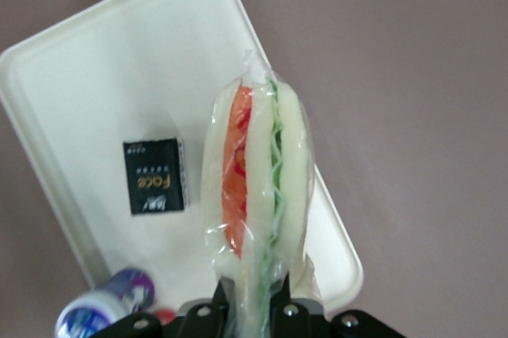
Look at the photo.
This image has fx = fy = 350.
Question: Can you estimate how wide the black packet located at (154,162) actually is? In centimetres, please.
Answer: 5.4 cm wide.

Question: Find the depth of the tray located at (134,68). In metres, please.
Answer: It's 0.362 m away.

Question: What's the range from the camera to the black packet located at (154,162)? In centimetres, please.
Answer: Around 33.8 cm.

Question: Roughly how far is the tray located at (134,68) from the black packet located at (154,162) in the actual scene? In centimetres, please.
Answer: It comes to 10.5 cm.

